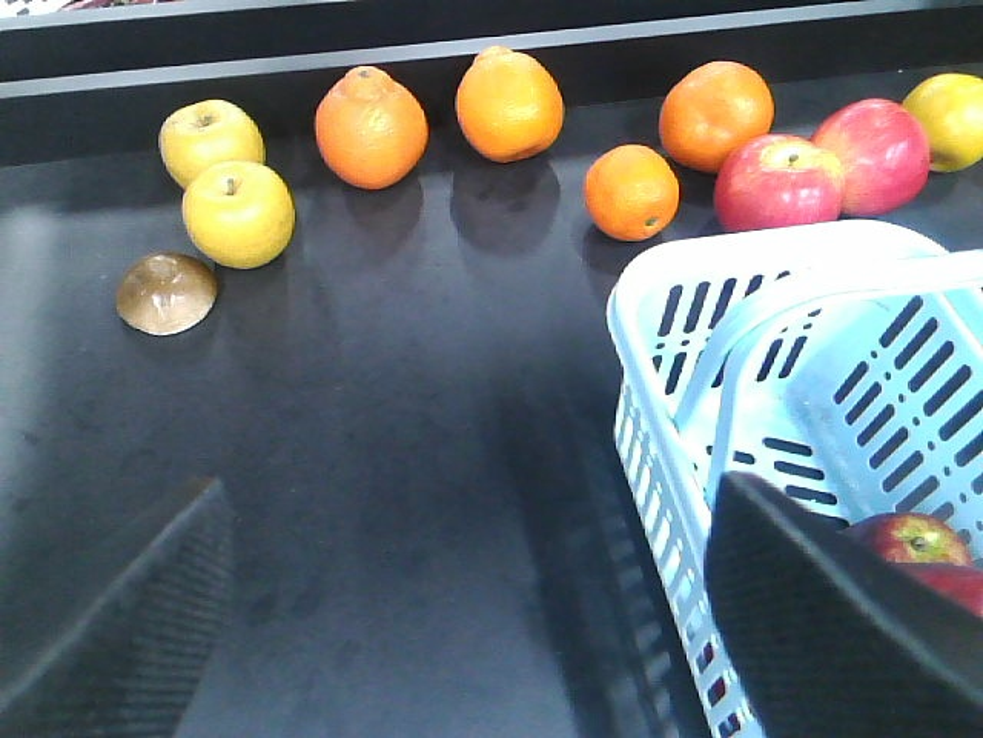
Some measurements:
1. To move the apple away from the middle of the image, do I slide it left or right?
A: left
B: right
B
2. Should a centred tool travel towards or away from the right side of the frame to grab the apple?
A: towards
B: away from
A
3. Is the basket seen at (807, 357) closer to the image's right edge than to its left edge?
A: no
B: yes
B
